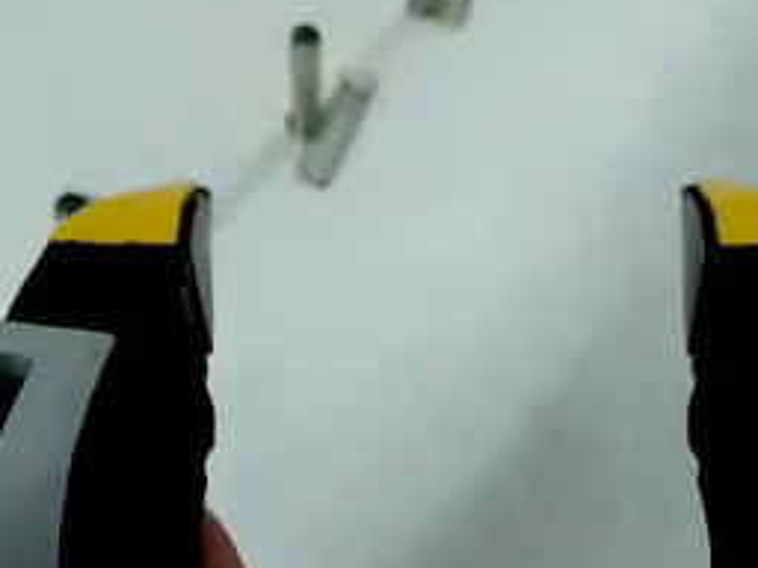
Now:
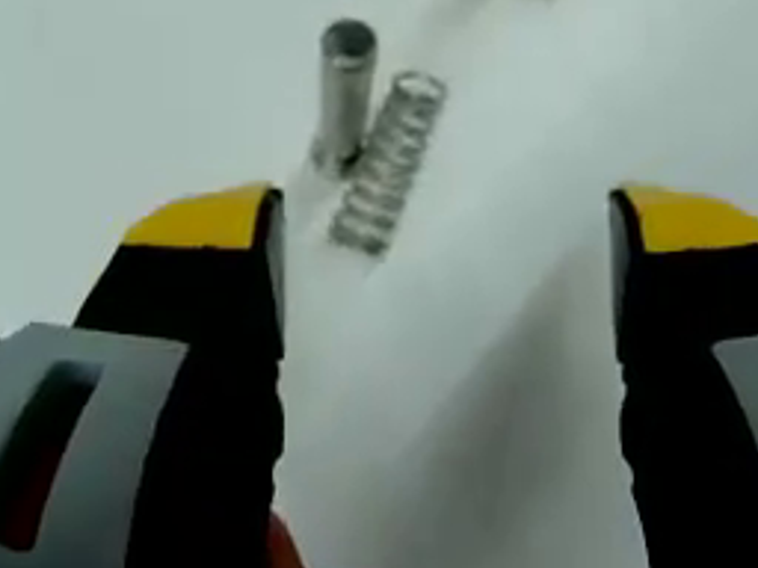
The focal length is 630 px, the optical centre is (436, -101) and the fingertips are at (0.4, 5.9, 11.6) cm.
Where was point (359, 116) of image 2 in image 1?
[315, 96]
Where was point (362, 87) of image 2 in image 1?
[317, 74]
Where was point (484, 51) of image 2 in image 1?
[405, 62]
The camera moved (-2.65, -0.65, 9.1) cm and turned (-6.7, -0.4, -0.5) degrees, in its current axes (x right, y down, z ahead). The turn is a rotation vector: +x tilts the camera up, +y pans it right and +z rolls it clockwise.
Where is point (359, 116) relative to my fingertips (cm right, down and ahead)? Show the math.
Same point in image 1: (315, 96)
Lens distortion: small
Corrected for the turn = (315, 96) rotated by (6.7, 0.4, 0.5) degrees = (322, 16)
Parallax in y = 16 − 116 = -100 px
Pixels from centre = 16 − (-101) = 117 px
Depth = (focal length × move down − pixels from centre × move ahead) / parallax = (630 × (-0.65) − 117 × 9.1) / (-100) = (-409.5 − 1064.7) / (-100) = -1474.2 / (-100) = 14.7 cm
Right of the camera ≈ -1.9 cm
Down from the camera ≈ 5.3 cm
Offset = (right, down, depth) − fingertips = (-1.9, 5.3, 14.7) − (0.4, 5.9, 11.6) = (-2.3, -0.6, 3.1) cm
If I closed now, would that point be between the fingertips? no
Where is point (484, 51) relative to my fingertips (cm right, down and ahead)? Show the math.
Same point in image 1: (405, 62)
Lens distortion: small
Corrected for the turn = (405, 62) rotated by (6.7, 0.4, 0.5) degrees = (409, -15)
Parallax in x = 409 − 484 = -75 px
Pixels from centre = 409 − 436 = -27 px
Depth = (focal length × move right − pixels from centre × move ahead) / parallax = (630 × (-2.65) − (-27) × 9.1) / (-75) = (-1669.5 − (-245.7)) / (-75) = -1423.8 / (-75) = 19.0 cm
Right of the camera ≈ 1.5 cm
Down from the camera ≈ 4.7 cm
Offset = (right, down, depth) − fingertips = (1.5, 4.7, 19.0) − (0.4, 5.9, 11.6) = (1.1, -1.2, 7.4) cm
If I closed now, would that point be between the fingertips? no
